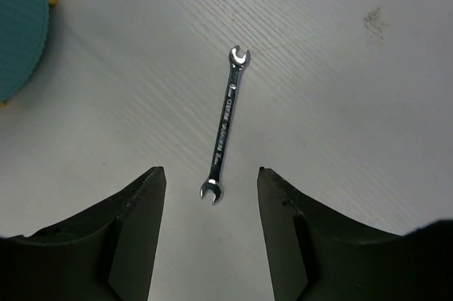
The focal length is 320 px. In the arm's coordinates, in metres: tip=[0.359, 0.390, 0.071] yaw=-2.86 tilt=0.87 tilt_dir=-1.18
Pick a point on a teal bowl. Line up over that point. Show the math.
Teal bowl: at (2, 5)
Spot straight below the gripper: (224, 161)
Offset right in the picture ~ -0.114 m
Offset up in the picture ~ 0.090 m
Picture right, in the arm's axes = (cos(yaw), sin(yaw)) = (cos(-2.86), sin(-2.86)) = (-0.961, -0.278)
Picture up, in the arm's axes = (-sin(yaw), cos(yaw)) = (0.278, -0.961)
Move = offset right * picture right + offset up * picture up = -0.114 * (-0.961, -0.278) + 0.090 * (0.278, -0.961) = (0.135, -0.055) m
New position = tip + move = (0.359, 0.390) + (0.135, -0.055) = (0.494, 0.335) m
Distance to move = sqrt(0.135**2 + (-0.055)**2) = 0.146 m
Lined up already (within 0.02 m)? 0.146 >= 0.02, so no
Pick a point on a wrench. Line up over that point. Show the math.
Wrench: at (211, 185)
Spot straight below the gripper: (224, 161)
Offset right in the picture ~ -0.009 m
Offset up in the picture ~ -0.017 m
Picture right, in the arm's axes = (cos(yaw), sin(yaw)) = (cos(-2.86), sin(-2.86)) = (-0.961, -0.278)
Picture up, in the arm's axes = (-sin(yaw), cos(yaw)) = (0.278, -0.961)
Move = offset right * picture right + offset up * picture up = -0.009 * (-0.961, -0.278) + (-0.017) * (0.278, -0.961) = (0.004, 0.019) m
New position = tip + move = (0.359, 0.390) + (0.004, 0.019) = (0.363, 0.409) m
Distance to move = sqrt(0.004**2 + 0.019**2) = 0.019 m
Lined up already (within 0.02 m)? 0.019 < 0.02, so yes
